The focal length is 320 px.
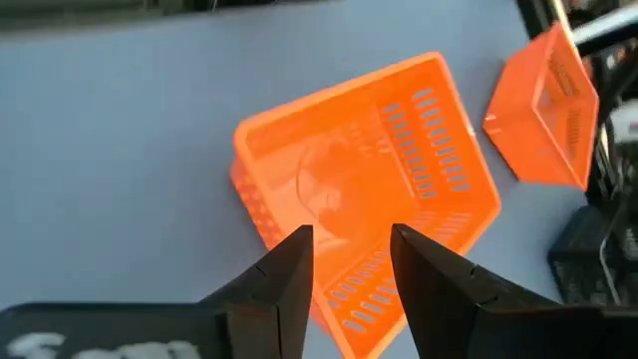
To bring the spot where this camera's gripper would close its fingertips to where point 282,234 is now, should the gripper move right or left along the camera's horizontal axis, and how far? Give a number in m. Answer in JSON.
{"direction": "left", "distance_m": 0.026}

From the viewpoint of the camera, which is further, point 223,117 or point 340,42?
point 340,42

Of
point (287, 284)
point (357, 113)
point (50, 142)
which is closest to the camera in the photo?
point (287, 284)

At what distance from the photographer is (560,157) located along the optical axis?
287 mm

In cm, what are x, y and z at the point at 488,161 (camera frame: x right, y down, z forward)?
(16.8, -2.0, 32.0)

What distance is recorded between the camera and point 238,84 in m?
0.181

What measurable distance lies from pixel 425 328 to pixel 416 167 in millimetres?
172

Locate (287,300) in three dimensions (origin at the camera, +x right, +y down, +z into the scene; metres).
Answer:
(-0.007, 0.024, 0.064)

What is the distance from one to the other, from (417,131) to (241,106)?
12.2 centimetres

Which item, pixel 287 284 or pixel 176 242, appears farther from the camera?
pixel 176 242

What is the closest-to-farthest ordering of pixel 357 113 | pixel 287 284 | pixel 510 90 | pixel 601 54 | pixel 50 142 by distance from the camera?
1. pixel 287 284
2. pixel 50 142
3. pixel 357 113
4. pixel 510 90
5. pixel 601 54

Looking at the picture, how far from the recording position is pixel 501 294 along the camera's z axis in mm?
60

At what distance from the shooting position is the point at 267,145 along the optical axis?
0.164m

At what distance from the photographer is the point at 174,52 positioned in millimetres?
163

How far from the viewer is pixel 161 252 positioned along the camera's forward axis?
0.147 meters

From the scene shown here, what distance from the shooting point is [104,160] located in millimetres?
139

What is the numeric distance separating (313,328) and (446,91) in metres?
0.166

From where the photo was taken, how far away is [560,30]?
1.109ft

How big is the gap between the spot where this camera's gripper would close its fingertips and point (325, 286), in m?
0.092

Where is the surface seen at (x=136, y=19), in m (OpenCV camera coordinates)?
(-0.090, -0.079, 0.155)

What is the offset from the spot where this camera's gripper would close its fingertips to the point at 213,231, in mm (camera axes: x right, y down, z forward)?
(-64, 7, 52)

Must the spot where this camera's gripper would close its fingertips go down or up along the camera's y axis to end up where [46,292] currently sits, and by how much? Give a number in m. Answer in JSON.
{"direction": "down", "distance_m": 0.024}

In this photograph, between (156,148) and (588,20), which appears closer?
(156,148)

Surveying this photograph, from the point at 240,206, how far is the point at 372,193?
94mm

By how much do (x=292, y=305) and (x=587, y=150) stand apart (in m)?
0.386

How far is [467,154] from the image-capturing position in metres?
0.212
